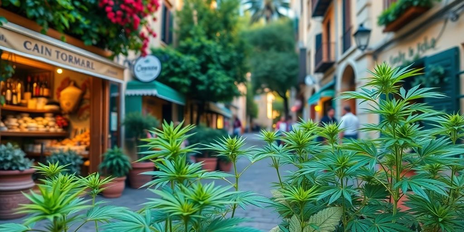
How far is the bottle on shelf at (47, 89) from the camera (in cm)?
723.4
